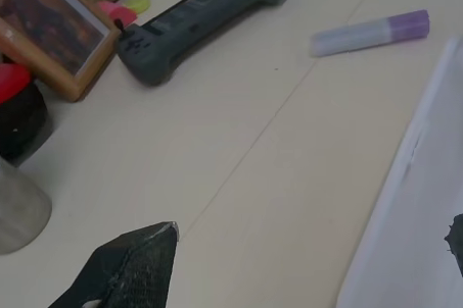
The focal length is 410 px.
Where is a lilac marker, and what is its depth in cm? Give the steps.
Pixel: (370, 35)
Edge pixels: (310, 46), (429, 22)
Span in the image = sqrt((429 - 310)**2 + (46 - 22)**2) = 121 px
Actual span ~ 11.1 cm
Depth = focal length * actual span / span in the image = 410 * 11.1 / 121 = 37.6 cm
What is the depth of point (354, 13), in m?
0.422
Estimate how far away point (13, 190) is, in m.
0.330
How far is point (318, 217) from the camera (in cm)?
29.4
